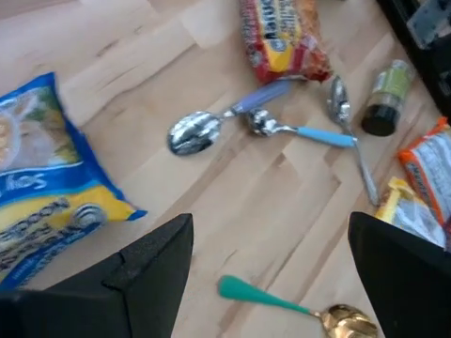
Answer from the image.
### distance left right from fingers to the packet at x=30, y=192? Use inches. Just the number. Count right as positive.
-5.4

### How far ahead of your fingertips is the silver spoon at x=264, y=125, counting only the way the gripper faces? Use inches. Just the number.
8.6

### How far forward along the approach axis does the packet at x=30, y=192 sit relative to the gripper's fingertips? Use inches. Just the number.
2.6

